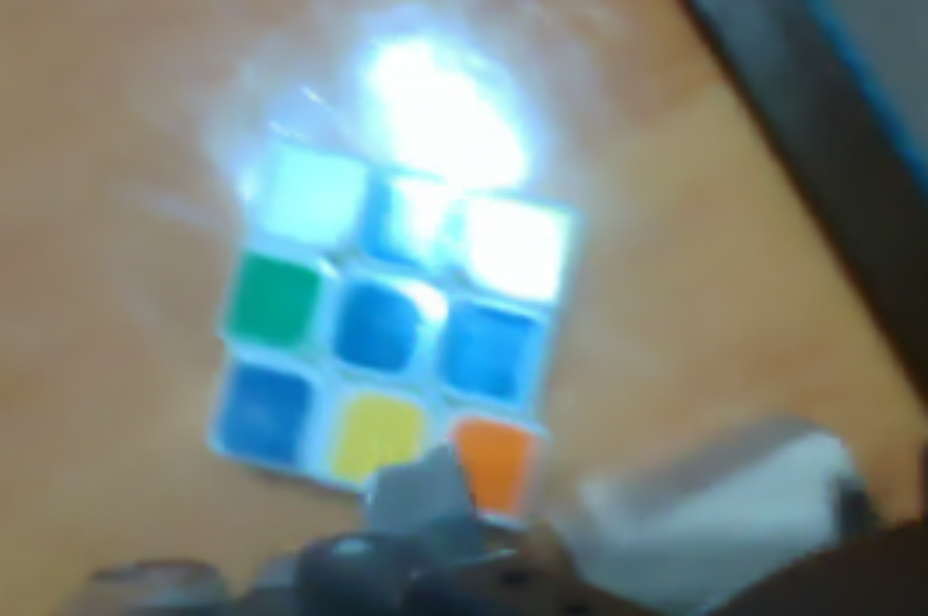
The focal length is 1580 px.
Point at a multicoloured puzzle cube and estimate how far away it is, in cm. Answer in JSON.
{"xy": [404, 274], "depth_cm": 26.9}
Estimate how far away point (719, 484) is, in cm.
27.4
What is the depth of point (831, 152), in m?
0.289
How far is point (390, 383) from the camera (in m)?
0.266
